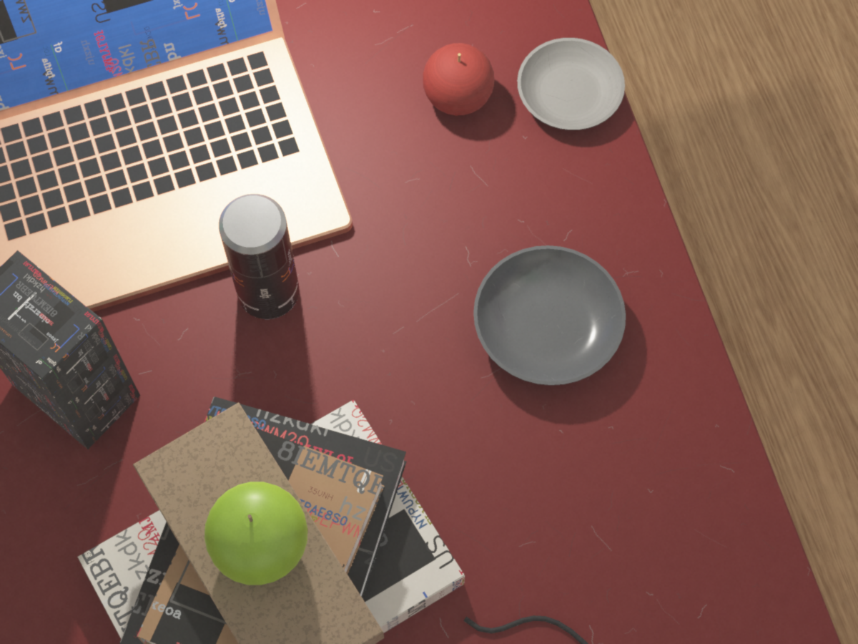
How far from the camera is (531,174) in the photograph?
4.369 feet

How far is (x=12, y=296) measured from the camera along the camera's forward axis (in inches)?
43.67

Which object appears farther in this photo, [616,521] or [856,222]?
[856,222]

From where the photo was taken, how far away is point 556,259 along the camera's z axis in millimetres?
1280

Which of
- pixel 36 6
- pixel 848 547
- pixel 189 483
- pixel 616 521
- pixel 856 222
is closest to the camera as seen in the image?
pixel 189 483

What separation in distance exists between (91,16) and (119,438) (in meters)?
0.37

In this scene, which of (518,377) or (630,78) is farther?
(630,78)

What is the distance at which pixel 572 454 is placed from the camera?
122.9 centimetres

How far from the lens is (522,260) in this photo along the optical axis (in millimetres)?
1277

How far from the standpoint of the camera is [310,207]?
130.5 cm

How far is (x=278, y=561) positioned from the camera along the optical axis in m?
1.04

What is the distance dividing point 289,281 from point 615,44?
4.059ft

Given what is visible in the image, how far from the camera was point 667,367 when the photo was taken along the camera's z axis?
1259 millimetres

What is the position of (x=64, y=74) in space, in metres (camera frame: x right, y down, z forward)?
(-0.323, -0.219, 1.331)

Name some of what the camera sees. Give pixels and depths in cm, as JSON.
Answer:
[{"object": "can", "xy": [259, 255], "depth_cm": 116.0}]

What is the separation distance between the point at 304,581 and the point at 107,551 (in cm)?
18.2

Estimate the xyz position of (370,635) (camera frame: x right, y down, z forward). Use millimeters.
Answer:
(-41, 222, 1068)
